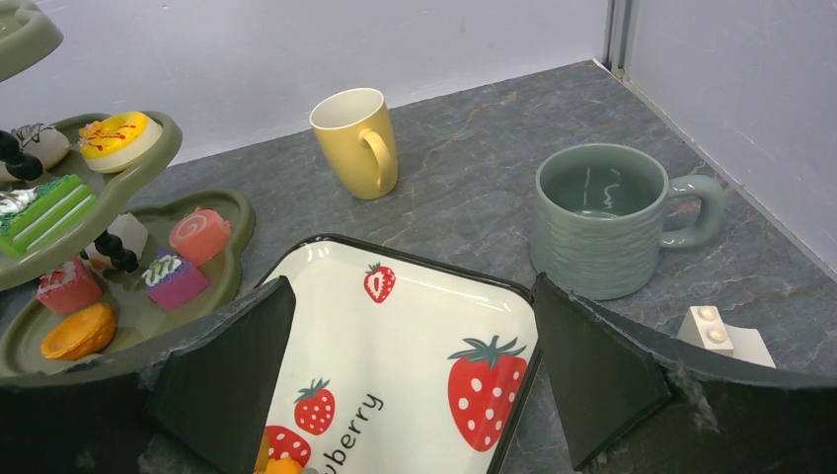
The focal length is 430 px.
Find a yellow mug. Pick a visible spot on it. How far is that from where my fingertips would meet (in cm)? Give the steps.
Where the fingertips would meet: at (411, 286), depth ≈ 15.0 cm
Yellow mug: at (370, 180), depth ≈ 45.9 cm
Forward = object depth - fingertip depth = 45.9 - 15.0 = 30.9 cm
Right of the fingertips ≈ -4.7 cm
Down from the fingertips ≈ -8.0 cm
Straight-line distance = √(forward² + right² + down²) = √(30.9² + (-4.7)² + (-8.0)²) = 32.3 cm
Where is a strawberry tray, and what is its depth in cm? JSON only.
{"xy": [411, 360], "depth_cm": 33.1}
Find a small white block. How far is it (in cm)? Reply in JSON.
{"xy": [126, 227], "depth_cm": 48.8}
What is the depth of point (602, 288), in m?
0.322
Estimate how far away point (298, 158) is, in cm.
58.8
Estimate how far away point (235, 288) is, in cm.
42.5
